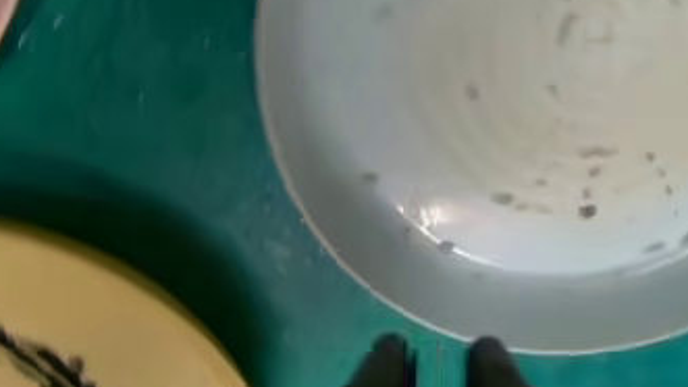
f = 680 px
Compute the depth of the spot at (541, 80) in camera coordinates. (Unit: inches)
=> 7.2 inches or so.
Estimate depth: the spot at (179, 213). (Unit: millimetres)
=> 201 millimetres.
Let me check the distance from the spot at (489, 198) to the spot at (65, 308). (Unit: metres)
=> Just about 0.127 metres.
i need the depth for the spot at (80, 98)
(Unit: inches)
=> Close to 7.2 inches.
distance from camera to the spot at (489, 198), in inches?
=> I'd say 7.9 inches.
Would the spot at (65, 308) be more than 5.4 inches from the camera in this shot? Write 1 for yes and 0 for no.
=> 1
